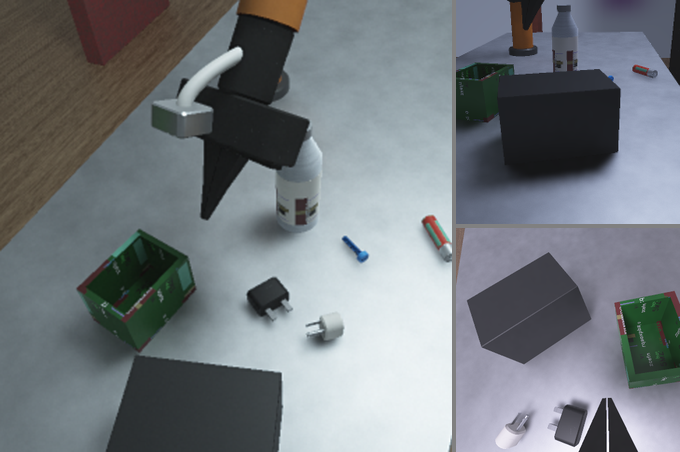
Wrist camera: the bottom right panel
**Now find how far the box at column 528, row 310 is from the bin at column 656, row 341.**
Roughly 0.192 m in a straight line.

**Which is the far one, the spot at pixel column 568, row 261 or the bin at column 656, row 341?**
The spot at pixel column 568, row 261.

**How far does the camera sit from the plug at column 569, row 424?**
Maybe 0.201 m.

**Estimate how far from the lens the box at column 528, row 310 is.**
I'd say 0.214 m.

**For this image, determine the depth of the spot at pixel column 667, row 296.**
Around 0.172 m.

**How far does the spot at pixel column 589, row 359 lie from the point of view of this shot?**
It's roughly 0.248 m from the lens.

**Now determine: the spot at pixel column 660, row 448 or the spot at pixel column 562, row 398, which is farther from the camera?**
Farther: the spot at pixel column 562, row 398

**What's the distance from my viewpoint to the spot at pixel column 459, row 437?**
Its depth is about 0.276 m.

